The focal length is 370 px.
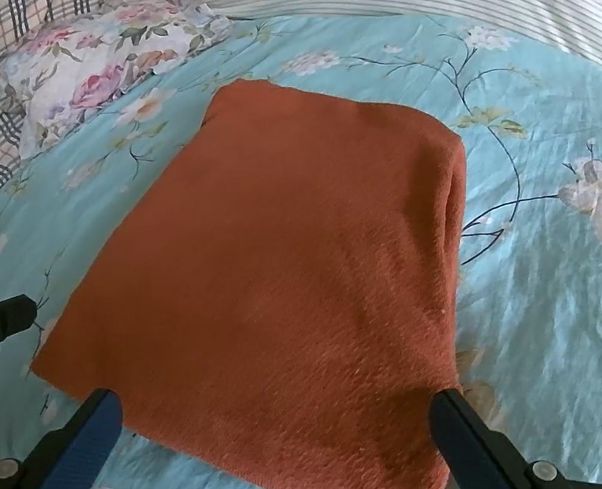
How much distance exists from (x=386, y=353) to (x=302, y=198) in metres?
0.12

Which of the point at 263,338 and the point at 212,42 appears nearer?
the point at 263,338

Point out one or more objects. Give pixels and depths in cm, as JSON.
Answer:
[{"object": "floral bedspread", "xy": [578, 310], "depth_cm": 17.4}]

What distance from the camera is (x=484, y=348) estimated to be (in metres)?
0.18

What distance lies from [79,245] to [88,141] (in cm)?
24.2

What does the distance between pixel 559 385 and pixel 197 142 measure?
1.028 feet

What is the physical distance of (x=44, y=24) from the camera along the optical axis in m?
0.47

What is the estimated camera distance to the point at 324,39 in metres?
0.47

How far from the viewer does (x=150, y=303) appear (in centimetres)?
19.3

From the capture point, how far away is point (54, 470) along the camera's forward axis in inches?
2.21

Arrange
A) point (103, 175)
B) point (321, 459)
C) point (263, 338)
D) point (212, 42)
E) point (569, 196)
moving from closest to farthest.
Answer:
point (321, 459)
point (263, 338)
point (569, 196)
point (103, 175)
point (212, 42)

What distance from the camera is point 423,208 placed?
208mm

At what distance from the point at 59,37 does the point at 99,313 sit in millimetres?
585

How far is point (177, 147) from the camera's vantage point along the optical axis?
0.38 m

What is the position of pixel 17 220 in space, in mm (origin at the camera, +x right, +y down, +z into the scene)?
(-359, -42, 369)

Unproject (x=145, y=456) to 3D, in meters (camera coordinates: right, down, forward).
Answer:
(-0.082, 0.112, 0.161)

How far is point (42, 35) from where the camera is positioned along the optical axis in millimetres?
463

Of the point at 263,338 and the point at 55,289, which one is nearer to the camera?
the point at 263,338
